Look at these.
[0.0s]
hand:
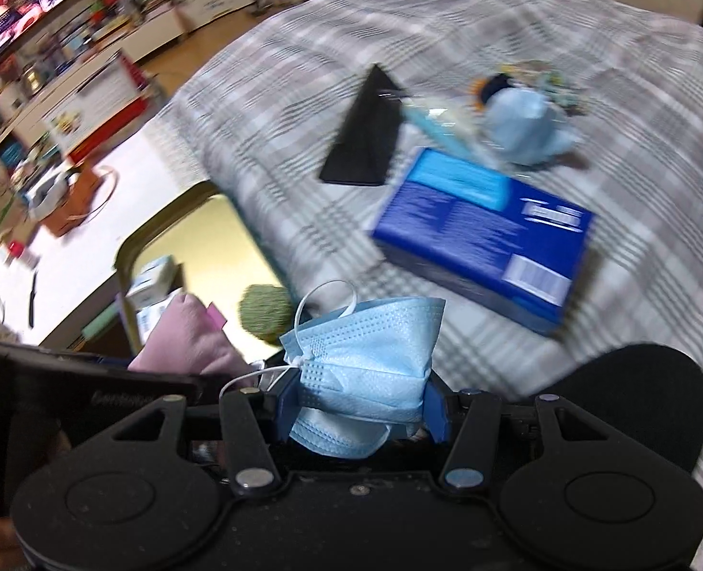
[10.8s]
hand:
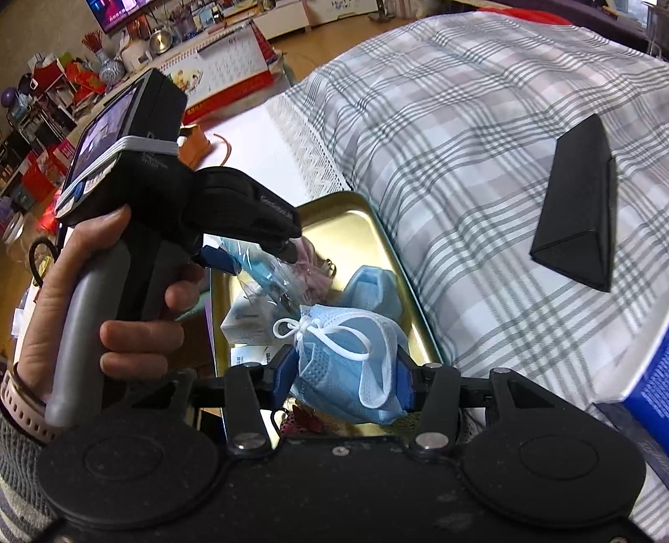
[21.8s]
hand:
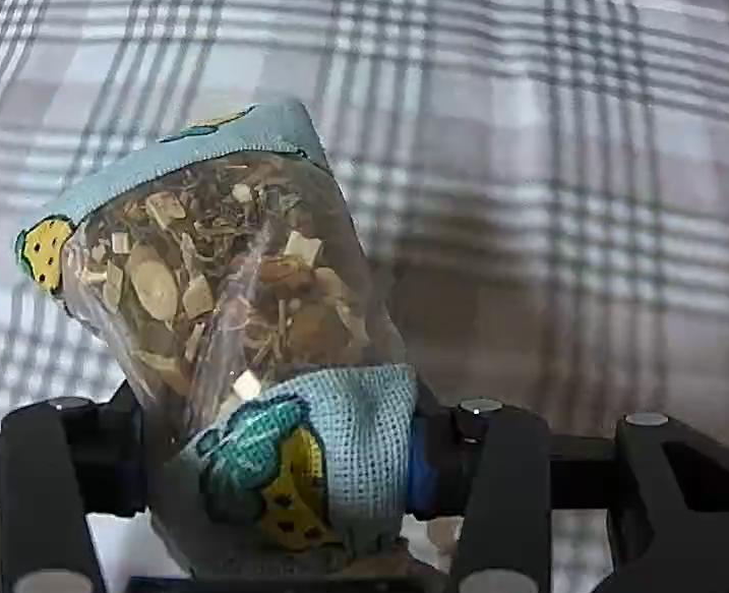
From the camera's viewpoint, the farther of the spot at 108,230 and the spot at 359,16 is the spot at 359,16.
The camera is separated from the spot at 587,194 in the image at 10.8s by 167 mm.
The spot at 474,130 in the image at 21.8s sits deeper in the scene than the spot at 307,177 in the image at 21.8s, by 154 mm.
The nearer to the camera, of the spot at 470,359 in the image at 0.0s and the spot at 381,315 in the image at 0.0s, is the spot at 381,315 in the image at 0.0s.
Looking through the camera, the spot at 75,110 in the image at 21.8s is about 304 mm away.
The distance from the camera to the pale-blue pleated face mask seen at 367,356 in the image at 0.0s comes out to 130 mm.
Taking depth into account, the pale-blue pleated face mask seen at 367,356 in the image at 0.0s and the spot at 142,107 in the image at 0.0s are 906 mm apart.
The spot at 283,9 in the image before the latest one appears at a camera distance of 1658 mm.
